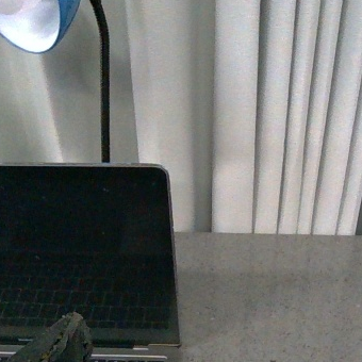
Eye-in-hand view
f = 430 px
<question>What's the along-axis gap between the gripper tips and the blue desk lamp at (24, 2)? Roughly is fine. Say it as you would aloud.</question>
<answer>Twelve inches</answer>
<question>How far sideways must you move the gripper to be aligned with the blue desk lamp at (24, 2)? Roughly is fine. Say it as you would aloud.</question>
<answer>Seven inches to the left</answer>
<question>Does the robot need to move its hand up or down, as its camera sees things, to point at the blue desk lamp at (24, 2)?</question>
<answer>Up</answer>
